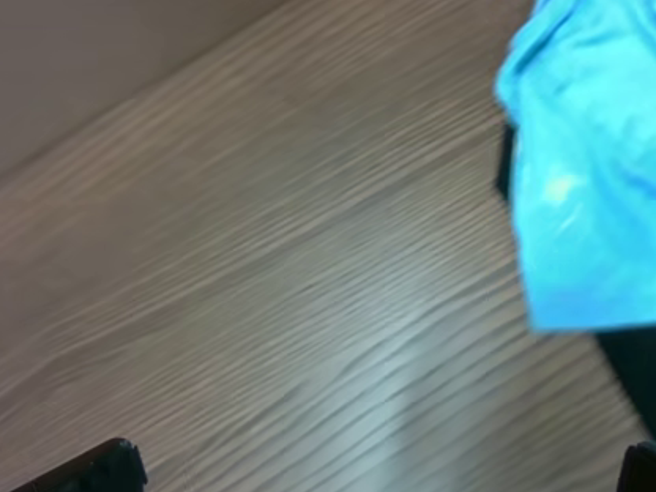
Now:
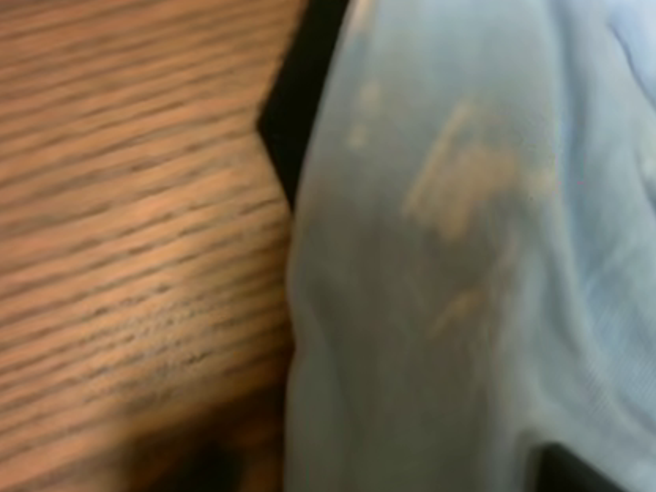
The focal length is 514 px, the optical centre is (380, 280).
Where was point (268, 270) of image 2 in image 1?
[505, 229]
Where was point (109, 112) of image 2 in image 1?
[452, 194]
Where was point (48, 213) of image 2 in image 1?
[441, 224]
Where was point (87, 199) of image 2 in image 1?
[451, 219]
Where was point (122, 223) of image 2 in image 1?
[461, 223]
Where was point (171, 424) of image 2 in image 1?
[485, 278]
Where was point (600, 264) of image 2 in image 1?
[610, 201]
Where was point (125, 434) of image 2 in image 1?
[472, 283]
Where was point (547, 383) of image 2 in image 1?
[602, 241]
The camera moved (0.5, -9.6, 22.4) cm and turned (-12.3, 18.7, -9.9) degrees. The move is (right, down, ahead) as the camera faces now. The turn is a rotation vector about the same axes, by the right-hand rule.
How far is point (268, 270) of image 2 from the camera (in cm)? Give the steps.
In image 1: (505, 229)
Lens distortion: small
With the camera's turn undone = (505, 229) rotated by (12.3, -18.7, 9.9) degrees = (353, 124)
Disparity in y = 124 - 270 = -146 px
Pixels from centre = 124 - 280 = -156 px
Depth = (focal length · move down - pixels from centre · move ahead) / disparity = (514 · (-9.6) - (-156) · 22.4) / (-146) = (-4934.4 - (-3494.4)) / (-146) = -1440 / (-146) = 9.9 cm
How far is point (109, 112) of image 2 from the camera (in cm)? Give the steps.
In image 1: (452, 194)
Lens distortion: small
With the camera's turn undone = (452, 194) rotated by (12.3, -18.7, 9.9) degrees = (307, 73)
Disparity in x = 307 - 109 = 198 px
Pixels from centre = 307 - 380 = -73 px
Depth = (focal length · move right - pixels from centre · move ahead) / disparity = (514 · 0.5 - (-73) · 22.4) / 198 = (257 - (-1635.2)) / 198 = 1892.2 / 198 = 9.6 cm
